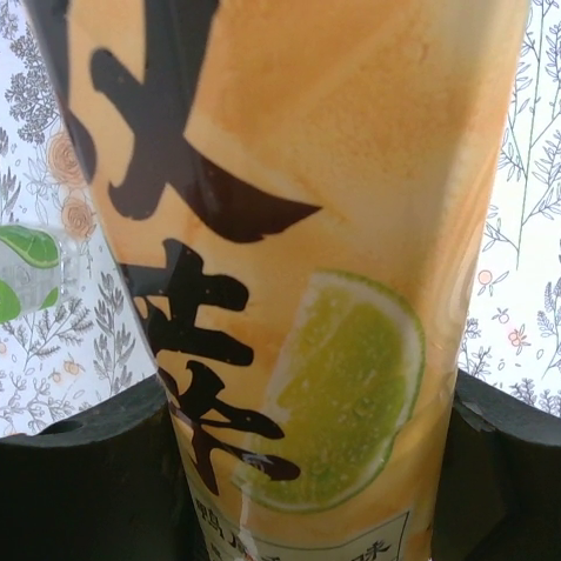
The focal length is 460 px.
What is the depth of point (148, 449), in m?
0.075
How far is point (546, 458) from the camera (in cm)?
5.7
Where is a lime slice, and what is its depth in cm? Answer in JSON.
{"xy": [346, 379], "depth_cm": 6.4}
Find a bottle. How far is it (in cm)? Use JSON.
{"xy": [6, 273], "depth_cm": 27.6}
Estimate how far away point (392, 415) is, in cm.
6.8
